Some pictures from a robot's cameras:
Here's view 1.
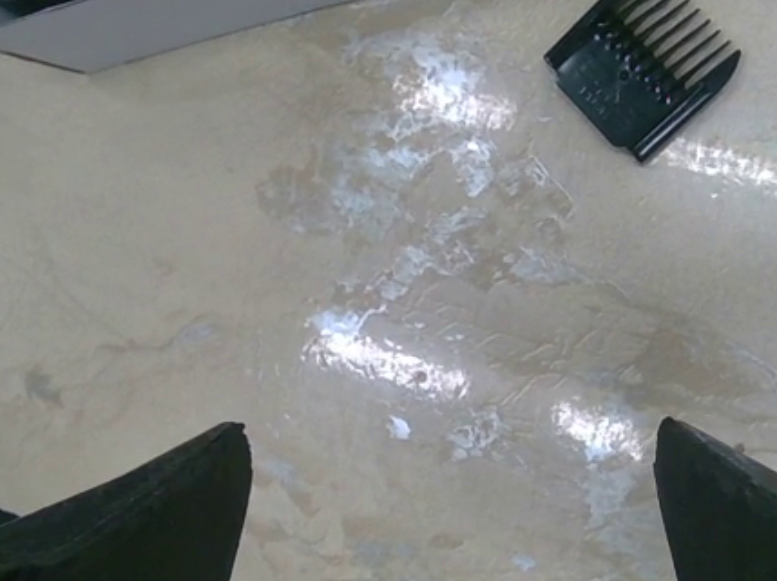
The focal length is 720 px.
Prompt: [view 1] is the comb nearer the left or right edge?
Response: right

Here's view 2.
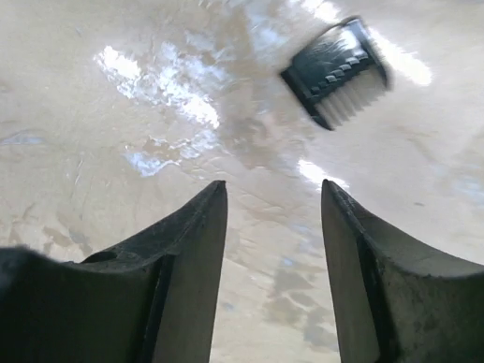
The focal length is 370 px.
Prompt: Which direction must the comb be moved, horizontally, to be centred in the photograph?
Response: left

